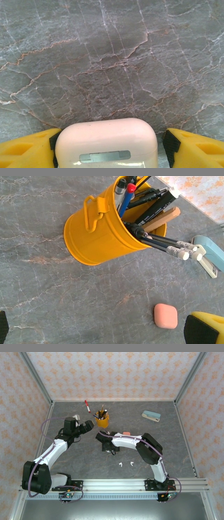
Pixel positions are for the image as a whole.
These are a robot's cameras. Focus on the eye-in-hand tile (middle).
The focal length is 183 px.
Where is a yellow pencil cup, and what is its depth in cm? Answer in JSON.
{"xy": [100, 233], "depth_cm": 21.2}
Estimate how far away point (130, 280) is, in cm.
34.0
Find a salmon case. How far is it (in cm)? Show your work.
Location: (165, 315)
Endpoints: (165, 304), (165, 328)
Size in the image = 328 − 304 = 24 px
Real size ≈ 4.4 cm
Distance = focal length × real size / size in the image = 183 × 4.4 / 24 = 33.6 cm
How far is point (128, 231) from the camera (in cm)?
19.9
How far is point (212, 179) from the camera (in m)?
0.551
